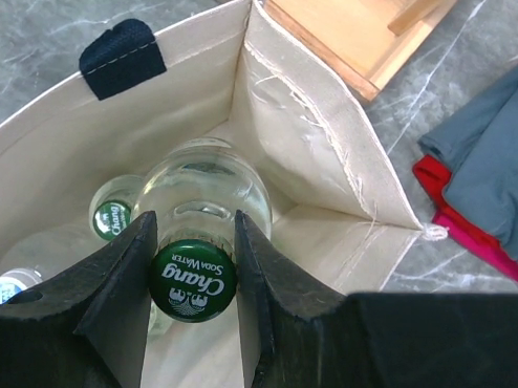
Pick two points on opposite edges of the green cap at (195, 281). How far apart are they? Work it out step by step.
Actual span ≈ 1.8 cm
Opposite edges: (149, 281), (236, 281)
Span in the image = 236 - 149 = 87 px
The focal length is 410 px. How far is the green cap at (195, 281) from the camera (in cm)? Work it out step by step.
Depth = focal length * actual span / span in the image = 410 * 1.8 / 87 = 8.5 cm
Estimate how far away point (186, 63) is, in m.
0.22
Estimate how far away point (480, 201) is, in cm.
39.3
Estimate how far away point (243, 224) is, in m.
0.13
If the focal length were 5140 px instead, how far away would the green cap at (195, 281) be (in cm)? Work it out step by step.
Depth = focal length * actual span / span in the image = 5140 * 1.8 / 87 = 106.3 cm
